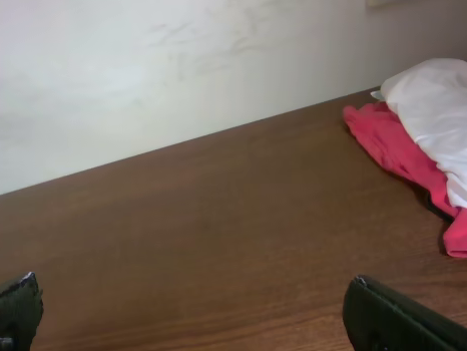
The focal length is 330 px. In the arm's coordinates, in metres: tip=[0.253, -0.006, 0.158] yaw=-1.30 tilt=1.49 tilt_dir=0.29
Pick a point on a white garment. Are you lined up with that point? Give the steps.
White garment: pixel (466, 121)
Where the gripper would land, going straight down: below the picture
Gap right in the picture ≈ 0.292 m
Gap up in the picture ≈ 0.296 m
Picture right, in the arm's axes = (cos(yaw), sin(yaw)) = (cos(-1.30), sin(-1.30)) = (0.267, -0.964)
Picture up, in the arm's axes = (-sin(yaw), cos(yaw)) = (0.964, 0.267)
Move = gap right × picture right + gap up × picture up = 0.292 × (0.267, -0.964) + 0.296 × (0.964, 0.267) = (0.363, -0.202) m
New position = tip + move = (0.253, -0.006) + (0.363, -0.202) = (0.616, -0.208) m
Distance to move = √(0.363² + (-0.202)²) = 0.415 m
Lined up (within 0.02 m)? 0.415 ≥ 0.02, so no
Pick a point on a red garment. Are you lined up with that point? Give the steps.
Red garment: pixel (396, 141)
Where the gripper would land, going straight down: below the picture
Gap right in the picture ≈ 0.226 m
Gap up in the picture ≈ 0.321 m
Picture right, in the arm's axes = (cos(yaw), sin(yaw)) = (cos(-1.30), sin(-1.30)) = (0.267, -0.964)
Picture up, in the arm's axes = (-sin(yaw), cos(yaw)) = (0.964, 0.267)
Move = gap right × picture right + gap up × picture up = 0.226 × (0.267, -0.964) + 0.321 × (0.964, 0.267) = (0.370, -0.132) m
New position = tip + move = (0.253, -0.006) + (0.370, -0.132) = (0.623, -0.138) m
Distance to move = √(0.370² + (-0.132)²) = 0.393 m
Lined up (within 0.02 m)? 0.393 ≥ 0.02, so no
